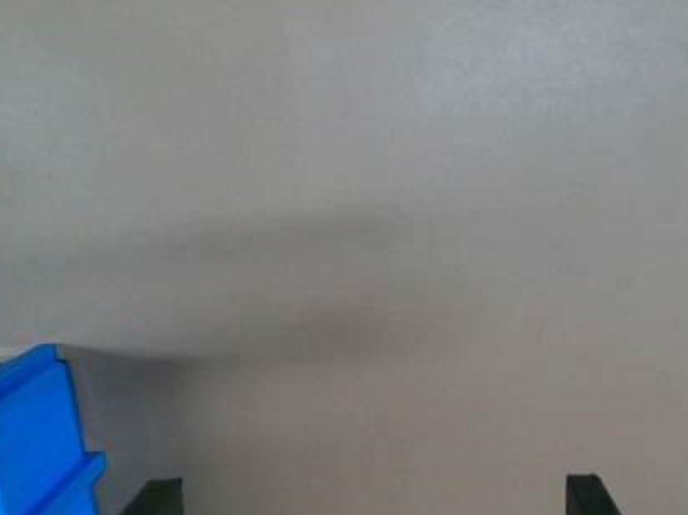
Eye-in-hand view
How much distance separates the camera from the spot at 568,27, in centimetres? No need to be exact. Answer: 54 centimetres
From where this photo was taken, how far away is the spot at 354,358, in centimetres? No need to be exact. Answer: 62 centimetres
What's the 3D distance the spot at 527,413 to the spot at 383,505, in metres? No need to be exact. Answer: 0.17 metres
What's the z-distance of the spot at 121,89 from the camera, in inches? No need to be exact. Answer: 24 inches
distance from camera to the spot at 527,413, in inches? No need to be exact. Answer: 24 inches
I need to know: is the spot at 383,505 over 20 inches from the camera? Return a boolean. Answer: true
